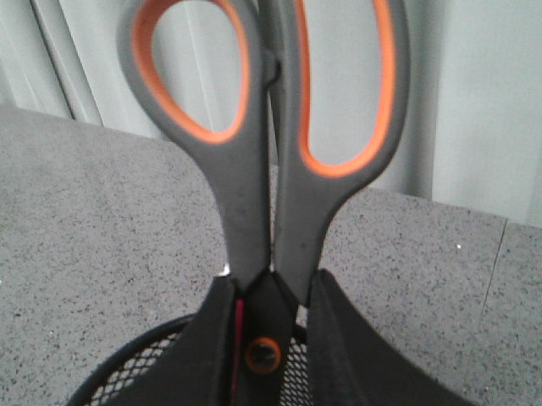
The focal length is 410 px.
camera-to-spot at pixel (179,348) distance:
0.078 m
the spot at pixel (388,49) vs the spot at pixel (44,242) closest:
The spot at pixel (388,49)
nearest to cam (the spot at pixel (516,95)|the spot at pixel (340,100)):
The spot at pixel (516,95)
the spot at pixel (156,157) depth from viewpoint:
0.474 m
